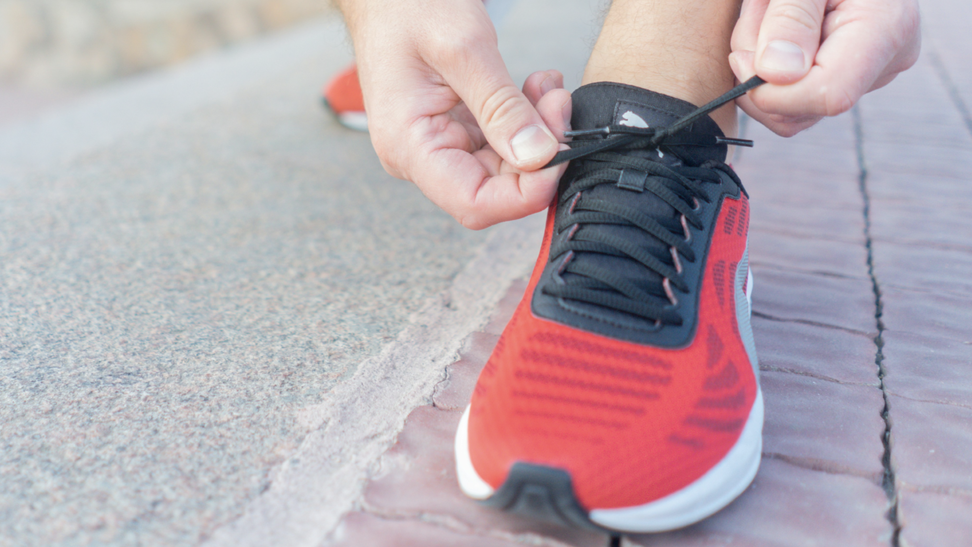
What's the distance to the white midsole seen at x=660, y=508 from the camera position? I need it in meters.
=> about 0.292m
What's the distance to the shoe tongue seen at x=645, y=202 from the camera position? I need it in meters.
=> about 0.364m
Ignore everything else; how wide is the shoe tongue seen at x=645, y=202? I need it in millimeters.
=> about 63mm
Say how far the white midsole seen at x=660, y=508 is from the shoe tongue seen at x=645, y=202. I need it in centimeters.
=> about 13.2cm
